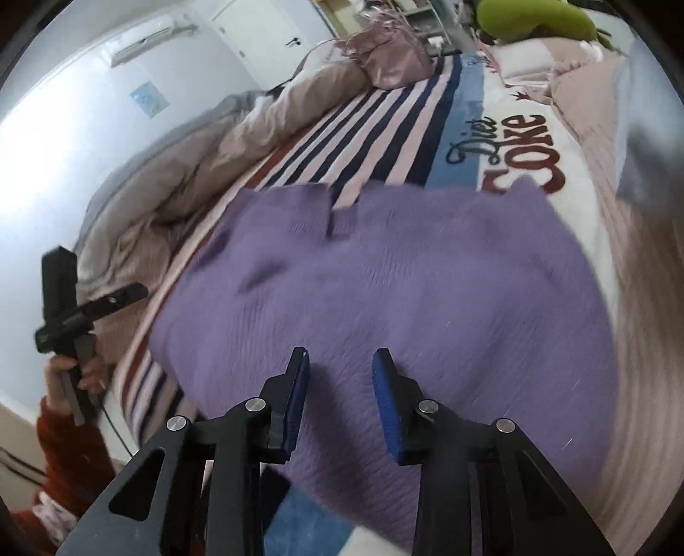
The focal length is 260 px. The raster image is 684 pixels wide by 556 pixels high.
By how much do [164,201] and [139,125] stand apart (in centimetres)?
218.9

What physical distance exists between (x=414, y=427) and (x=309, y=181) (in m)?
0.444

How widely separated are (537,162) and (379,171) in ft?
0.735

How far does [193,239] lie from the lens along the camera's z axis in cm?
55.9

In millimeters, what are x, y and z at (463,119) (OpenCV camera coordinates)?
(213, -286, 337)

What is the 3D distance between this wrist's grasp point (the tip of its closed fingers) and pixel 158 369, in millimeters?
378

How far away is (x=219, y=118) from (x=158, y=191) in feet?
0.914

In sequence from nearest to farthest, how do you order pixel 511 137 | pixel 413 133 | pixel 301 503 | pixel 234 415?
1. pixel 234 415
2. pixel 301 503
3. pixel 511 137
4. pixel 413 133

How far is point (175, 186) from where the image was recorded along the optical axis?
0.567m

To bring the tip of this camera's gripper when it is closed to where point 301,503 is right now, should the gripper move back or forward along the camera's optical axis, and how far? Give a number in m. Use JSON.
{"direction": "forward", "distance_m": 0.026}

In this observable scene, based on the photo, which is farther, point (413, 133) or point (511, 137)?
point (413, 133)

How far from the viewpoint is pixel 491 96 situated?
34.7cm

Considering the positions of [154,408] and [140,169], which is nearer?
[154,408]

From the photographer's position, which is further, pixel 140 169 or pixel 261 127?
pixel 261 127

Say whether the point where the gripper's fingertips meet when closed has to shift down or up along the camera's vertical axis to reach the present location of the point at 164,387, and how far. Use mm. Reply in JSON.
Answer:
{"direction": "down", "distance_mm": 111}

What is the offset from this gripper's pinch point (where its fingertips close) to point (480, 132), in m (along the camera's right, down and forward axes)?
(0.213, -0.271, 0.167)

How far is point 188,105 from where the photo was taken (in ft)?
6.430

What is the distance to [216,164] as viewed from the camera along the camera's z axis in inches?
23.66

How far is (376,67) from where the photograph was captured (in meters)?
0.559

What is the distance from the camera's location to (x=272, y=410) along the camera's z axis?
7.5 centimetres

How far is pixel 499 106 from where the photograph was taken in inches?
12.26

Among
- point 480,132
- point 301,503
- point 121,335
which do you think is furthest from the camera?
point 121,335

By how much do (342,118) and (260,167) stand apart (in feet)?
0.832

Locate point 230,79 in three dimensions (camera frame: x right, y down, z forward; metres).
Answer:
(-1.302, -2.573, 2.246)

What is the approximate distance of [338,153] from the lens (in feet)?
1.505

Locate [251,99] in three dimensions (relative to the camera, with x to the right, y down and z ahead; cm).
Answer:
(-27.7, -62.1, 66.0)

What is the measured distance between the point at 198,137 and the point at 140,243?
31.8cm
